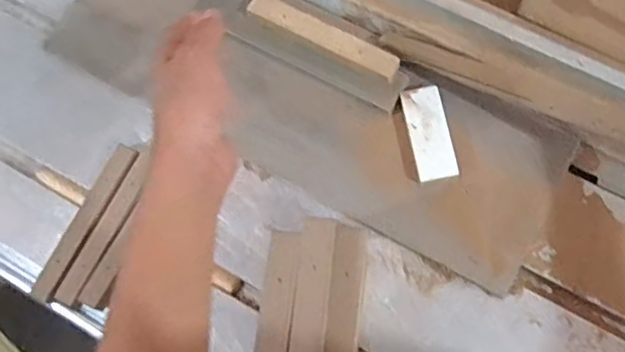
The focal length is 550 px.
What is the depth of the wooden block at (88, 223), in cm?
57.8
